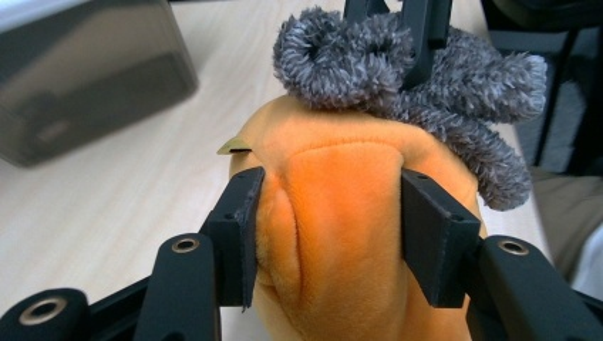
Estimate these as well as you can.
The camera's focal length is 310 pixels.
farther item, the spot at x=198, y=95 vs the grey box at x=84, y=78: The spot at x=198, y=95
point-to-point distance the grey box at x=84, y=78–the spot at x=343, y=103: 268 mm
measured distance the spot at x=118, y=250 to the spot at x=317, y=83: 210 mm
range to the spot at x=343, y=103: 100 mm
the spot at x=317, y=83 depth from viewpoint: 98 mm
